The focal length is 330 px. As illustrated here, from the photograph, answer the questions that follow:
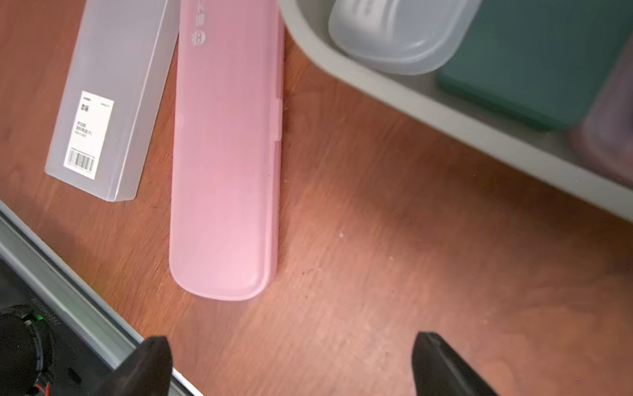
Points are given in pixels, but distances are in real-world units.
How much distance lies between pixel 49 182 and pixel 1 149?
0.067m

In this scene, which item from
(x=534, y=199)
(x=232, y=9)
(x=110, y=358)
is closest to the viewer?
(x=534, y=199)

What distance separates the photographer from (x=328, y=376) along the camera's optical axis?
214mm

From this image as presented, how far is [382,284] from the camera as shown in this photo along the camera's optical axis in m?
0.204

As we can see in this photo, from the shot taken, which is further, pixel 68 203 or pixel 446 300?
pixel 68 203

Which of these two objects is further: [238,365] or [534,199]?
[238,365]

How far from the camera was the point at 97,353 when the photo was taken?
253mm

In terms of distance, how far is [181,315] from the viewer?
0.239 meters

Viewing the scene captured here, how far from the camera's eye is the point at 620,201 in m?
0.122

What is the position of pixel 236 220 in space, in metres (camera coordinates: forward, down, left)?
(0.210, 0.013, 0.053)

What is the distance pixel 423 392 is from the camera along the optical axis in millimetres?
98

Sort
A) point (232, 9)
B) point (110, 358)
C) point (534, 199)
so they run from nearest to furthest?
point (534, 199) < point (232, 9) < point (110, 358)

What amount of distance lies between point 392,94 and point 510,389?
164 millimetres

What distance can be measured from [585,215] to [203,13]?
0.254m

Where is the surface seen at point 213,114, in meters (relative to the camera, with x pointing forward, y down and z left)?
(0.212, -0.053, 0.070)

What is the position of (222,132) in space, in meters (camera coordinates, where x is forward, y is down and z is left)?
(0.211, -0.041, 0.063)

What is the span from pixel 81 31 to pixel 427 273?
29.1 cm

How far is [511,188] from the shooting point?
186mm

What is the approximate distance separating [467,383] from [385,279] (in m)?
0.126

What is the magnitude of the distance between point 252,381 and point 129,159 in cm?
16.9

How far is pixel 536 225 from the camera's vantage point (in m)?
0.185

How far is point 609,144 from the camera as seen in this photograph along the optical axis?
15.8 cm
